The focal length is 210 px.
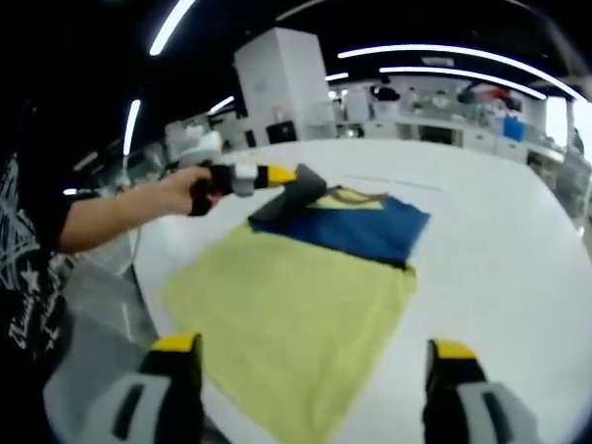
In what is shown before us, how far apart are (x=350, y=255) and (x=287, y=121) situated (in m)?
2.865

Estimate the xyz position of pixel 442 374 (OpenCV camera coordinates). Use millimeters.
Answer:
(61, 63, 52)

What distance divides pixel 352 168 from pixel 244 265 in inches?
18.20

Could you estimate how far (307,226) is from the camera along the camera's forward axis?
367 millimetres

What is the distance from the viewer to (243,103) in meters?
3.141

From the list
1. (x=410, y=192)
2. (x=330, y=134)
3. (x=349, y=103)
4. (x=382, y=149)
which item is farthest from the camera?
(x=330, y=134)

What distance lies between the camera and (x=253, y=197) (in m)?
0.551

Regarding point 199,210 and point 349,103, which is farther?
point 349,103

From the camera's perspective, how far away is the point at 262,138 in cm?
331.7

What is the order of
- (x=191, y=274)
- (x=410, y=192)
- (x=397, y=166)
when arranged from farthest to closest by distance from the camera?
1. (x=397, y=166)
2. (x=410, y=192)
3. (x=191, y=274)

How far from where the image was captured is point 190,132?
0.265 metres

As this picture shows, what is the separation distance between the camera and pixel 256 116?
3.133 meters

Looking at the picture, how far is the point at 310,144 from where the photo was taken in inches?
43.99

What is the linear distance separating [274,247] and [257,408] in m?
0.241

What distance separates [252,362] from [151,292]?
0.972 ft

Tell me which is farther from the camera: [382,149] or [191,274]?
[382,149]

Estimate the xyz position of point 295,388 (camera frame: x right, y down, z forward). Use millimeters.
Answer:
(-3, 155, 147)

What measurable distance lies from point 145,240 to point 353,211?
2.237 feet

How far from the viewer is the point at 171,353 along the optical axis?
0.069m

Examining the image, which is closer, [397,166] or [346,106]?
[397,166]

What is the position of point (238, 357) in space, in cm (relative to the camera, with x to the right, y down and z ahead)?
(-6.8, 15.0, 18.9)

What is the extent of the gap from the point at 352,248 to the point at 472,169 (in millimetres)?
578

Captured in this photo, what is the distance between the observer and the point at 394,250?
264 mm
